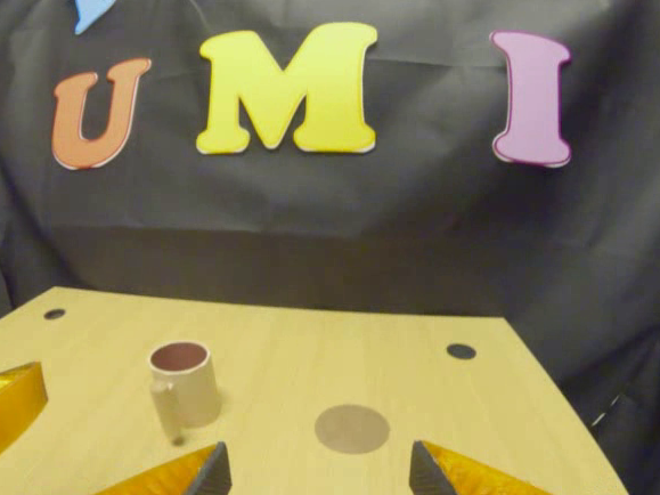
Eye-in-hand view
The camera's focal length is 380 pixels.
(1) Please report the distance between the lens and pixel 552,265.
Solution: roughly 62.2 cm
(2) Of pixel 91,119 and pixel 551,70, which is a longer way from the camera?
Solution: pixel 91,119
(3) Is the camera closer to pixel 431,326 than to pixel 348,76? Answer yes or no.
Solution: no
